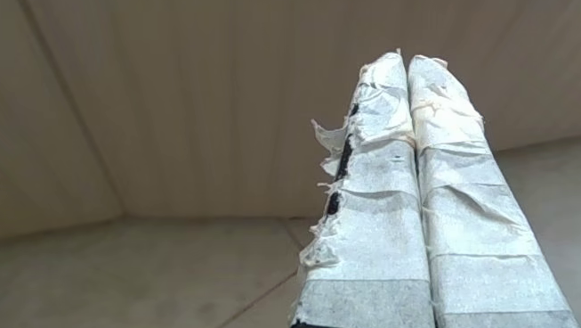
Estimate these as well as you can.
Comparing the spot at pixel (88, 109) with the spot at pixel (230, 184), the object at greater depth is the spot at pixel (230, 184).
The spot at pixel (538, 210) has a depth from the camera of 0.947 meters.
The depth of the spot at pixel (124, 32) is 0.493 meters.
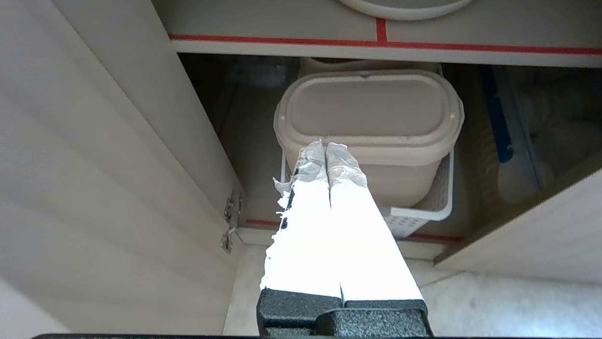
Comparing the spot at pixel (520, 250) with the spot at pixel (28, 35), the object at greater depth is the spot at pixel (520, 250).
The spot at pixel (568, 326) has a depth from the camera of 0.621 meters.
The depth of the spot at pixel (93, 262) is 0.245 meters.
